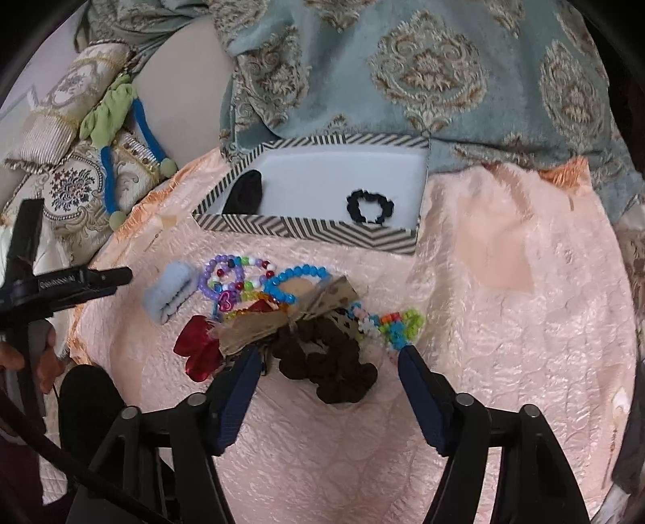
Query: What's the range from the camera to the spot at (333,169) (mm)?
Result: 371 mm
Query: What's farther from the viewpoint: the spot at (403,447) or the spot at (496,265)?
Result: The spot at (496,265)
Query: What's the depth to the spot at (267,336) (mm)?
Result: 173 mm
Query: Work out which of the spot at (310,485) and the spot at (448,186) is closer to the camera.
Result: The spot at (310,485)
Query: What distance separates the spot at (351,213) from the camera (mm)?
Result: 292 mm
